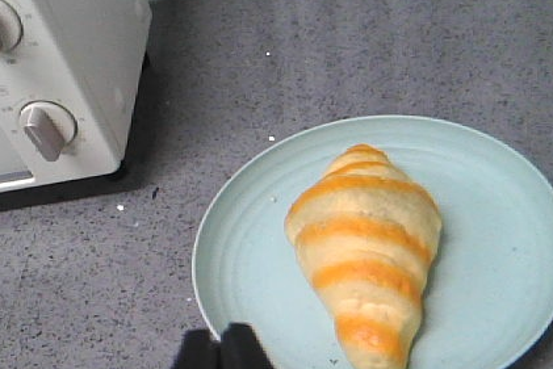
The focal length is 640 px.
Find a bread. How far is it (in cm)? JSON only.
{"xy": [365, 255], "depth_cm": 32.1}
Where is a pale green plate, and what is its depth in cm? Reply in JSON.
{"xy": [497, 294], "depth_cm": 33.1}
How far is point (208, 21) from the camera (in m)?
0.61
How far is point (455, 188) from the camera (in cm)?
38.4
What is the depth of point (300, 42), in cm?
54.4
